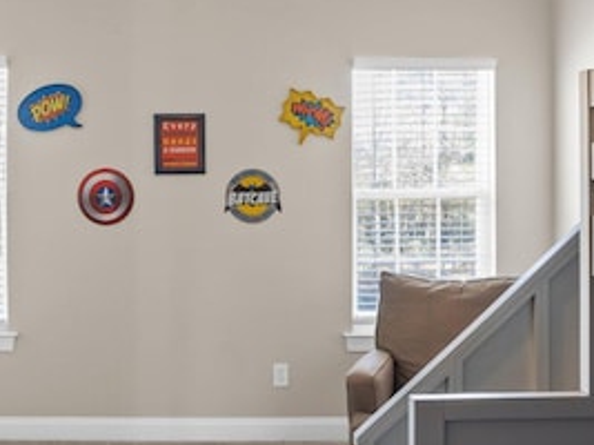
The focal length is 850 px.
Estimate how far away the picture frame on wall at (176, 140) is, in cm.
443.4
